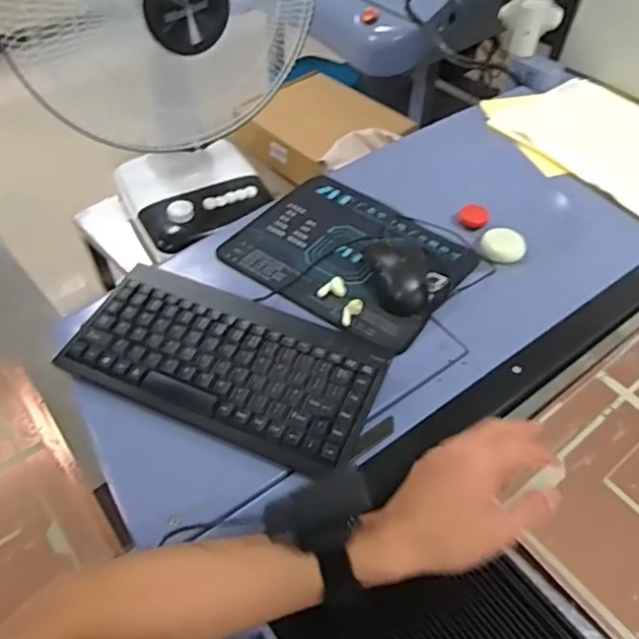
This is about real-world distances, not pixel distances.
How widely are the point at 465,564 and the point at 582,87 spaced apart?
2.775 feet

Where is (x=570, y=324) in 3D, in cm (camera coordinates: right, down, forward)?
(27.2, 0.6, 62.0)

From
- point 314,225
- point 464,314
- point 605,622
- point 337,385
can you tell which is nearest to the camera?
point 605,622

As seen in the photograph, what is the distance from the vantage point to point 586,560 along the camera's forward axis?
449mm

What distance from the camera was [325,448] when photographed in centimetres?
48.9

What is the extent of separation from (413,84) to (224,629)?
1789 mm

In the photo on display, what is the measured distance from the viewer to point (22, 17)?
79.9 centimetres

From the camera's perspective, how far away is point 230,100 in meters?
1.01

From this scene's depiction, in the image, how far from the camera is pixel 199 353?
1.811ft

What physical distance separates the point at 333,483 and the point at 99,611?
16.4 centimetres

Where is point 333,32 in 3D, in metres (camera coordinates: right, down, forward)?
(0.039, -0.781, 1.556)

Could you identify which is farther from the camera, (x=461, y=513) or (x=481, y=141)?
(x=481, y=141)

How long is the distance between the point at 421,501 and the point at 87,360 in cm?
33.9

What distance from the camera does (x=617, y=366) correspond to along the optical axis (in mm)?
575

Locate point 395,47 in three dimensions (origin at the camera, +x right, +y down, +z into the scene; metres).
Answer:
(0.202, -0.718, 1.514)

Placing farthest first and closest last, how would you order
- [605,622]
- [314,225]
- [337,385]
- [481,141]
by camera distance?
[481,141] > [314,225] > [337,385] > [605,622]

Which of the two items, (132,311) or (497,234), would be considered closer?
(132,311)

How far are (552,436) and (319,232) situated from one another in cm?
35.2

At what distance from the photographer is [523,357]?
0.59 m

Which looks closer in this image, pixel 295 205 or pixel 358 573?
pixel 358 573

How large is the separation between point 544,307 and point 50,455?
639 mm

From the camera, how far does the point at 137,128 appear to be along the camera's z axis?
2.13 metres

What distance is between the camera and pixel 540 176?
795 millimetres
